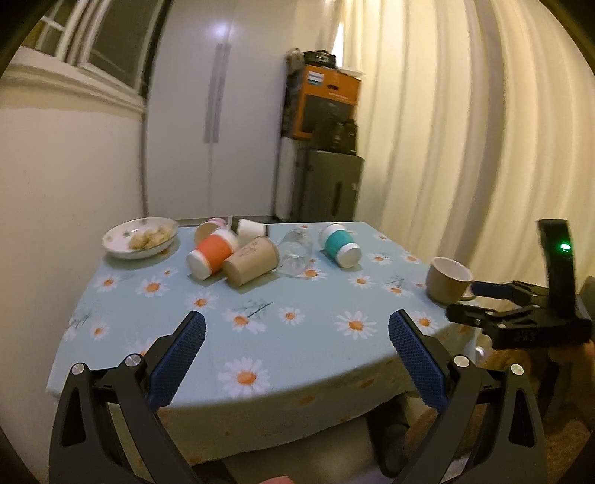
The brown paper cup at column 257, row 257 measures 5.7 centimetres across.
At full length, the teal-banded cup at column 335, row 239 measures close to 10.8 centimetres.
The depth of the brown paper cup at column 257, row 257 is 39.4 centimetres.
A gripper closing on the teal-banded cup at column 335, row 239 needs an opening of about 6.5 centimetres.
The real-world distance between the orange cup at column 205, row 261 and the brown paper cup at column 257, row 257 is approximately 9.1 centimetres.
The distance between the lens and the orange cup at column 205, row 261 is 37.0 centimetres.
